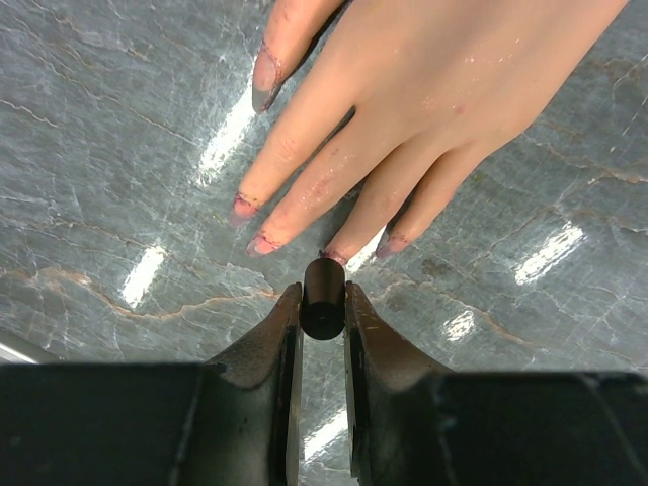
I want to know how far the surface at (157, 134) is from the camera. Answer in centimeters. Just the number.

16.6

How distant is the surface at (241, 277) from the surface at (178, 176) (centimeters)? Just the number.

5.7

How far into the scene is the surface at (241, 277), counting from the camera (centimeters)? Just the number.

19.8

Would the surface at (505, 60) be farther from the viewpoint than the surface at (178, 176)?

Nope.

